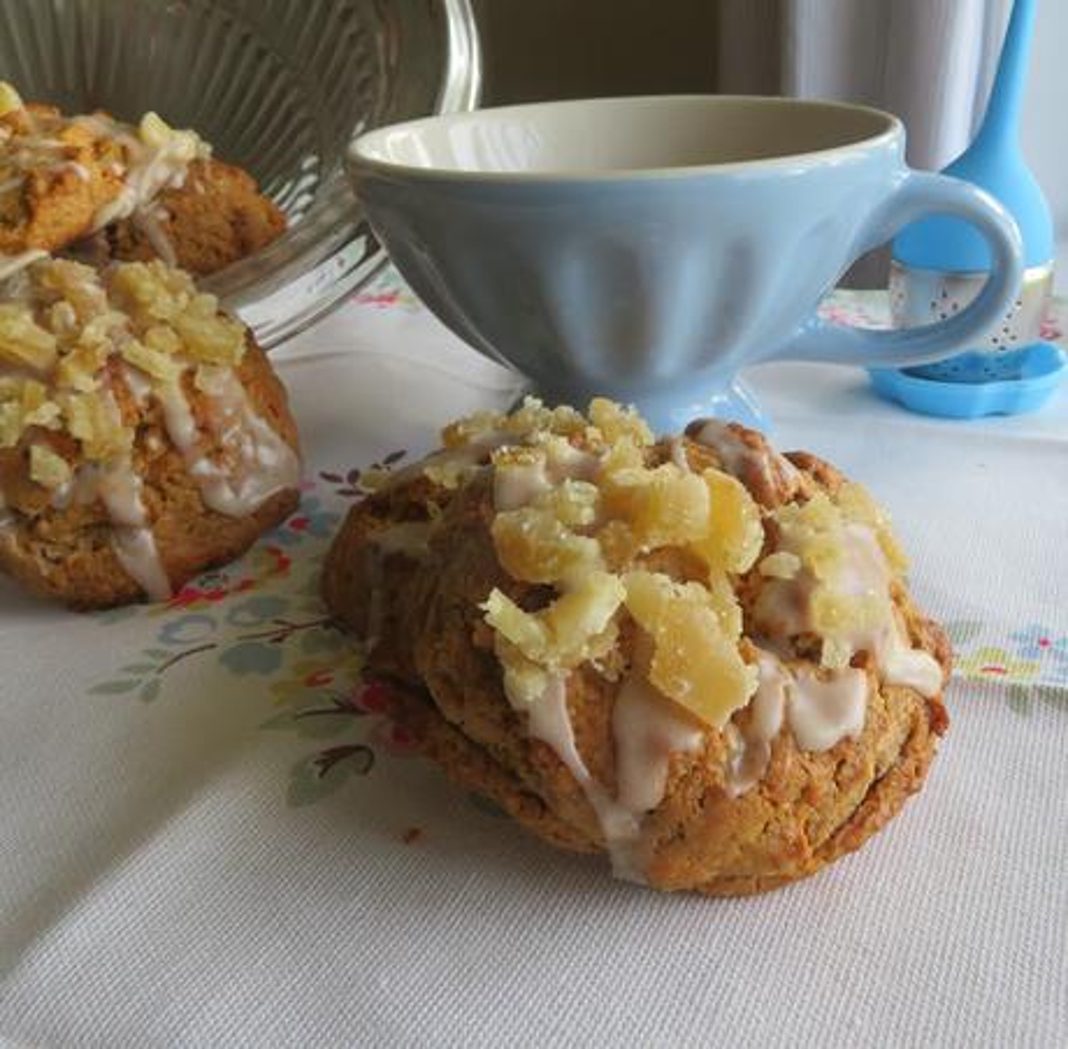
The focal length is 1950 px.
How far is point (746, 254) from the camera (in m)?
0.365
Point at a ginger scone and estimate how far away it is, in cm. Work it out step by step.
Position in the image: (648, 644)
Opposite edges: (351, 518), (932, 755)
Size in pixels = sqrt((932 - 351)^2 + (755 - 518)^2) = 627 px
Real size ≈ 9.5 cm
Distance from the camera = focal length * real size / size in pixels = 1950 * 9.5 / 627 = 29.5 cm
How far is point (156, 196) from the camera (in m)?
0.444
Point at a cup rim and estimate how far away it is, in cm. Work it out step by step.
Position in the image: (616, 175)
Opposite edges: (347, 156), (904, 128)
Size in pixels = sqrt((904 - 347)^2 + (156 - 128)^2) = 558 px
Real size ≈ 10.8 cm
Distance from the camera = focal length * real size / size in pixels = 1950 * 10.8 / 558 = 37.7 cm
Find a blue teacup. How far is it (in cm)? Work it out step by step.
Position in the image: (660, 240)
Opposite edges: (372, 226), (1018, 258)
Size in pixels = sqrt((1018 - 372)^2 + (258 - 226)^2) = 647 px
Real size ≈ 12.5 cm
Distance from the camera = focal length * real size / size in pixels = 1950 * 12.5 / 647 = 37.7 cm
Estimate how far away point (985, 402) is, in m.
0.435
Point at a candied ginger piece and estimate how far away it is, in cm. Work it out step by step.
Position in the image: (690, 648)
Opposite edges: (641, 572), (732, 713)
Size in pixels = sqrt((732 - 641)^2 + (713 - 572)^2) = 168 px
Real size ≈ 2.5 cm
Distance from the camera = focal length * real size / size in pixels = 1950 * 2.5 / 168 = 29.0 cm
